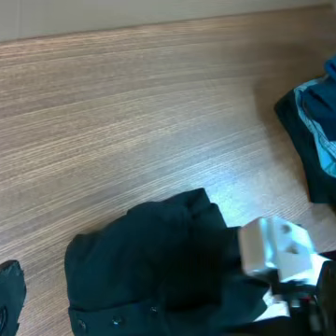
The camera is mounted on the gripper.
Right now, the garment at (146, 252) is 248 mm from the gripper tips.
